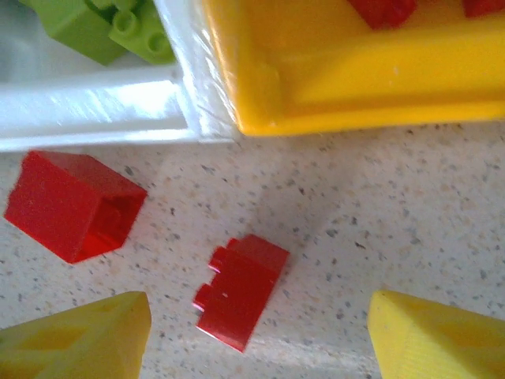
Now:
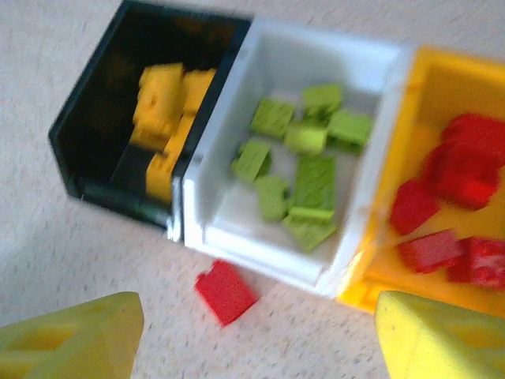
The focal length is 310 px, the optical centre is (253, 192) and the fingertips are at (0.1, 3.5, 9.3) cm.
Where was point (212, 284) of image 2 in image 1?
[31, 200]
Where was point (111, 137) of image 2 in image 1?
out of view
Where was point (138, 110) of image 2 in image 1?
out of view
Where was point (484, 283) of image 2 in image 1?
out of view
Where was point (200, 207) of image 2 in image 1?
out of view
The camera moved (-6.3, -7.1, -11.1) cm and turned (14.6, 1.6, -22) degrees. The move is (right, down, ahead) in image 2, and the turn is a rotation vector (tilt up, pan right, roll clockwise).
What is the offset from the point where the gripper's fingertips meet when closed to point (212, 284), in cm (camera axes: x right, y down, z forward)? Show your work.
In image 1: (31, 200)
Lens distortion: small
With the camera's turn undone = (31, 200) rotated by (-14.6, -1.6, 22) degrees = (15, 191)
Disparity in x = 15 - 212 = -197 px
Pixels from centre = 15 - 253 = -238 px
Depth = (focal length * move right - pixels from centre * move ahead) / disparity = (310 * (-6.3) - (-238) * (-11.1)) / (-197) = (-1953 - 2641.8) / (-197) = -4594.8 / (-197) = 23.3 cm
Right of the camera = (x - centre x) * depth / focal length = (212 - 253) * 23.3 / 310 = -3.1 cm
Down from the camera = (y - centre y) * depth / focal length = (284 - 192) * 23.3 / 310 = 6.9 cm
Offset = (right, down, depth) - fingertips = (-3.1, 6.9, 23.3) - (0.1, 3.5, 9.3) = (-3.2, 3.4, 14.0) cm
Between the fingers? no
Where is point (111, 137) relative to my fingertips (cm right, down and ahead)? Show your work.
In image 1: out of view, so can't triangulate
Estimated depth ~ 28.8 cm
Right of the camera = (x - centre x) * depth / focal length = (111 - 253) * 28.8 / 310 = -13.2 cm
Down from the camera = (y - centre y) * depth / focal length = (137 - 192) * 28.8 / 310 = -5.1 cm
Offset = (right, down, depth) - fingertips = (-13.2, -5.1, 28.8) - (0.1, 3.5, 9.3) = (-13.3, -8.6, 19.5) cm
Between the fingers? no
